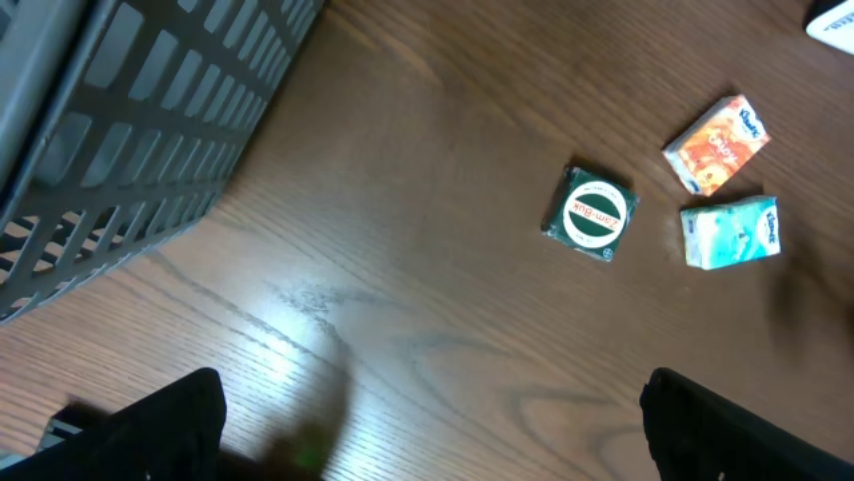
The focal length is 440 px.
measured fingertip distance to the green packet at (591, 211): 30.5 centimetres.
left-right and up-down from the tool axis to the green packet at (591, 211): 13.5 centimetres right, then 6.5 centimetres down.
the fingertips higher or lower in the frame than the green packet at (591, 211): Lower.
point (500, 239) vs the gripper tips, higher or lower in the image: Higher.
